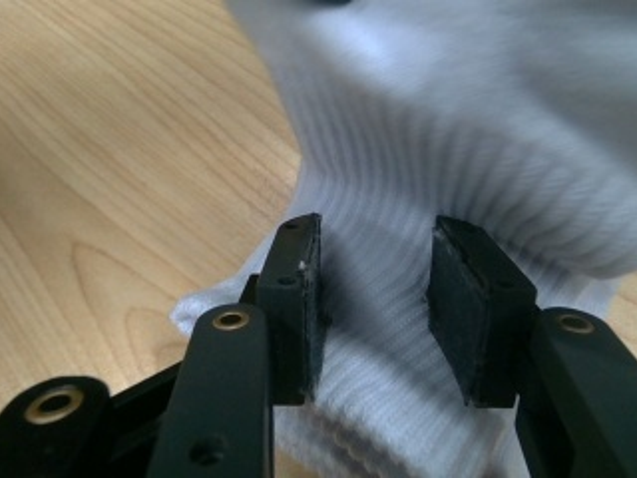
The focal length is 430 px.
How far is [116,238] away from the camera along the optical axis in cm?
13.5

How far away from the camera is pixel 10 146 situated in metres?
0.159

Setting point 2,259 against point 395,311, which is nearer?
point 395,311

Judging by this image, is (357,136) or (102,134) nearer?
(357,136)

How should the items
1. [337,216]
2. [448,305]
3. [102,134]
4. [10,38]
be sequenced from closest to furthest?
1. [448,305]
2. [337,216]
3. [102,134]
4. [10,38]

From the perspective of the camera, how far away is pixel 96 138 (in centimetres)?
15.8

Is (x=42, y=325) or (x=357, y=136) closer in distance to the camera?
(x=357, y=136)

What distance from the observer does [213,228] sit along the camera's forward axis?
134 millimetres

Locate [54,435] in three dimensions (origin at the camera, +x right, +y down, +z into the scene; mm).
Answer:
(-30, 23, 51)

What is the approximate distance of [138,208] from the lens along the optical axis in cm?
14.0

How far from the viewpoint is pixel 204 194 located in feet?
0.463

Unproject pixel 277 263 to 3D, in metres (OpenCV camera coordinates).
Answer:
(-0.007, 0.004, 0.078)

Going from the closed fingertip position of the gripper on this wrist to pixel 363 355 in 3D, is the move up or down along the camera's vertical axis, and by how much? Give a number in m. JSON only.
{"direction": "down", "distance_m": 0.019}

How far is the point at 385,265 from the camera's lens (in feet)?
0.339

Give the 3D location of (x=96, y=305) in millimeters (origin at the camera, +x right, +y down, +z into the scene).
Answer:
(-62, 19, 123)

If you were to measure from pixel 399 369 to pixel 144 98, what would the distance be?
13.9 centimetres

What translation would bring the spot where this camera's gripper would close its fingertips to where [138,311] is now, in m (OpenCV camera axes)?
(-0.064, 0.014, 0.010)

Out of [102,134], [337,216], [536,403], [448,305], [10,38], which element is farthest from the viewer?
[10,38]

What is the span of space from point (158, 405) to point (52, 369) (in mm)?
67

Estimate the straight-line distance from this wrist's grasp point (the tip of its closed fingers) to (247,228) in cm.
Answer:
4.3

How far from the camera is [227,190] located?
0.141 m

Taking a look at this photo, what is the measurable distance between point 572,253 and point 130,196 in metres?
0.128

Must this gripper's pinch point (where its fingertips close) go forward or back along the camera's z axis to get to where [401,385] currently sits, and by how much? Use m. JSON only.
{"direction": "back", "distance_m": 0.023}

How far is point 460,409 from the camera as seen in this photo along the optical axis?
8.7cm

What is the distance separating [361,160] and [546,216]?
0.139 feet

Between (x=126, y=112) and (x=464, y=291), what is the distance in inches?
5.60

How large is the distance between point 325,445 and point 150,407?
0.037m
